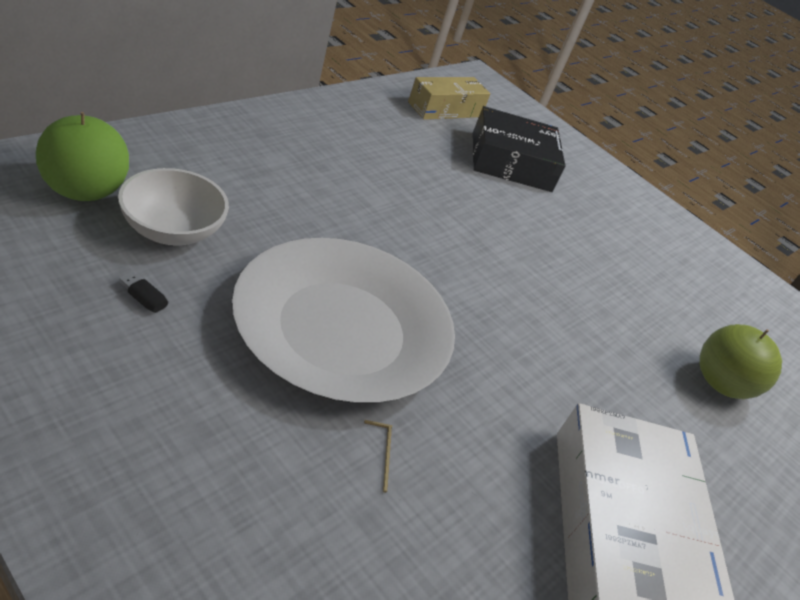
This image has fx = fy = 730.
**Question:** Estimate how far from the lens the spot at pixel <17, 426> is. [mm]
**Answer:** 446 mm

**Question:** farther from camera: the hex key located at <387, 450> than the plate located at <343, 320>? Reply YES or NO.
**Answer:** NO

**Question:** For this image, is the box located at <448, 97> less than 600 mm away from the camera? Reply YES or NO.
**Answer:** NO

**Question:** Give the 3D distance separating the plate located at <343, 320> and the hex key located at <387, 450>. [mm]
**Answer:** 122 mm

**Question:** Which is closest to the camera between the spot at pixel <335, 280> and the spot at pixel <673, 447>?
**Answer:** the spot at pixel <673, 447>

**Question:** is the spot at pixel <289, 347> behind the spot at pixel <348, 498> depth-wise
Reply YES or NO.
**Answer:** YES

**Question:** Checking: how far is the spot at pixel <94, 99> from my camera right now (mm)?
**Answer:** 1037 mm

